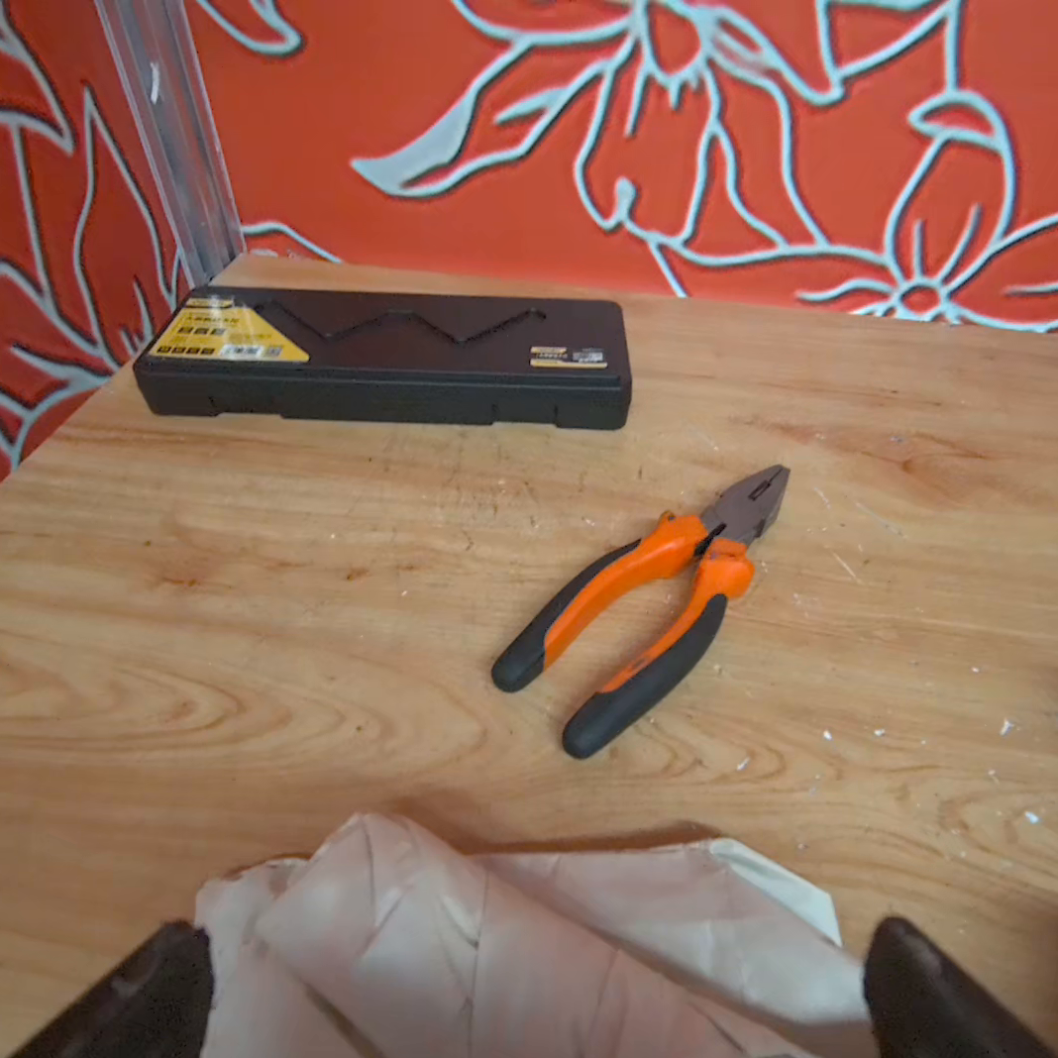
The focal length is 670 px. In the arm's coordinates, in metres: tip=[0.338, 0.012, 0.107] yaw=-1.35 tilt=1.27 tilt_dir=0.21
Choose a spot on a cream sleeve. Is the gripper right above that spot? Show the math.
Cream sleeve: pixel (449, 1040)
Spot straight below the gripper: (532, 1040)
Offset right in the image ≈ -0.015 m
Offset up in the image ≈ 0.000 m
Image right, in the arm's axes = (cos(yaw), sin(yaw)) = (cos(-1.35), sin(-1.35)) = (0.219, -0.976)
Image up, in the arm's axes = (-sin(yaw), cos(yaw)) = (0.976, 0.219)
Move = offset right * image right + offset up * image up = -0.015 * (0.219, -0.976) + 0.000 * (0.976, 0.219) = (-0.003, 0.015) m
New position = tip + move = (0.338, 0.012) + (-0.003, 0.015) = (0.335, 0.027) m
Length of the move = sqrt((-0.003)^2 + 0.015^2) = 0.015 m
Lined up (within 0.02 m)? 0.015 < 0.02, so yes
